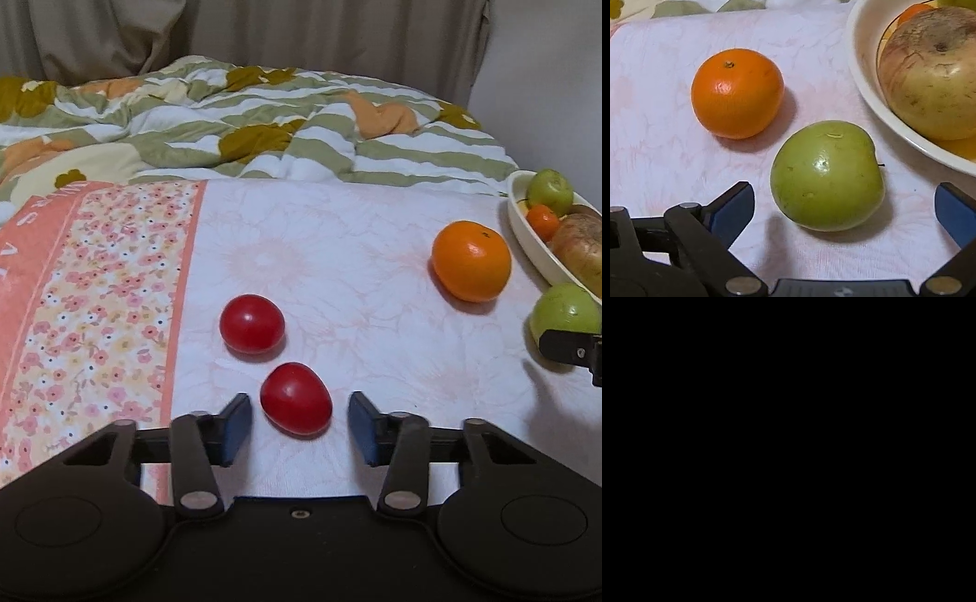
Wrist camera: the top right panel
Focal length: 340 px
camera-to-orange @ column 737, row 93 distance (cm):
18.9
estimated depth of the large apple @ column 945, row 79 (cm):
13.9
direct distance the cream bowl @ column 868, row 81–the orange @ column 737, row 93 (cm):
7.4
nearest pick (point column 778, row 23, the cream bowl @ column 868, row 81):
cream bowl @ column 868, row 81
point column 964, row 77 camera depth (cm):
13.6
measured depth of point column 867, row 270 (cm):
16.3
point column 830, row 222 ↔ point column 642, row 57 distance (cm):
23.3
